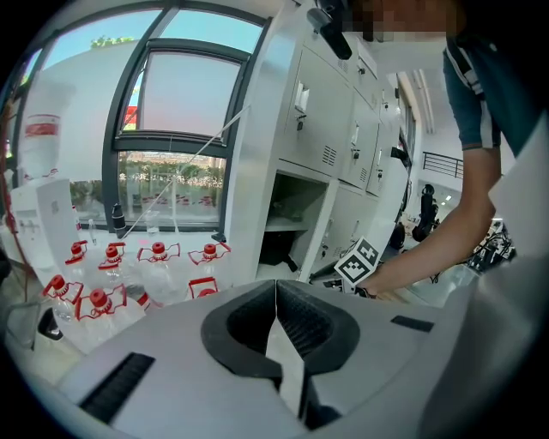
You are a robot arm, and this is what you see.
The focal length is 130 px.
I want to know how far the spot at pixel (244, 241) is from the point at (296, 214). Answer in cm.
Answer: 28.9
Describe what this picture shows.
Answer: A fisheye view from over a gripper shows a room with red-capped clear bottles by a window, pale lockers, and a person's arm reaching in from the right.
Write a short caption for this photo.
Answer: Gripper's view of bottles and lockers
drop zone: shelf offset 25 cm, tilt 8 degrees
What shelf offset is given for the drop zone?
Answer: The shelf offset for the drop zone is 25 cm.
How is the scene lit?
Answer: Brightly, with daylight from the windows
